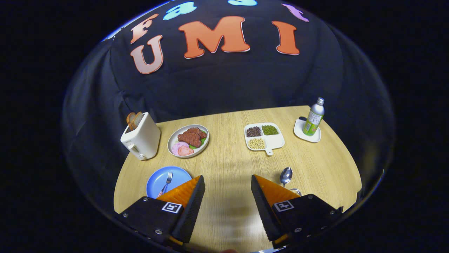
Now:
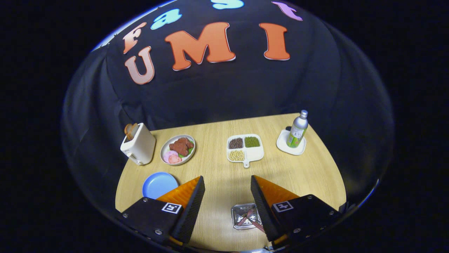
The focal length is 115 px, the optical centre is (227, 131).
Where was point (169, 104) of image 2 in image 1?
[175, 94]
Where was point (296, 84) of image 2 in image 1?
[304, 78]
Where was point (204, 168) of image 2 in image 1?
[221, 159]
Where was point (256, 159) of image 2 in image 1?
[278, 147]
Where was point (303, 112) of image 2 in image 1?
[320, 99]
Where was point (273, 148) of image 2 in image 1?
[292, 136]
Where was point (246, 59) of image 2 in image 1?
[259, 52]
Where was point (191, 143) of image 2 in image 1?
[203, 133]
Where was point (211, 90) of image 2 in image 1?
[223, 79]
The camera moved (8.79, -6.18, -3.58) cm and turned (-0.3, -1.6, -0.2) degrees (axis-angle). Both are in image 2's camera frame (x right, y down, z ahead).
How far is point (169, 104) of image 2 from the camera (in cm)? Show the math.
Same point in image 1: (175, 94)
Lens distortion: too large to triangulate
Depth ≈ 71.5 cm
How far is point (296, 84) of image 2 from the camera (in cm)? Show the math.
Same point in image 1: (304, 78)
Lens distortion: too large to triangulate
Depth ≈ 54.4 cm
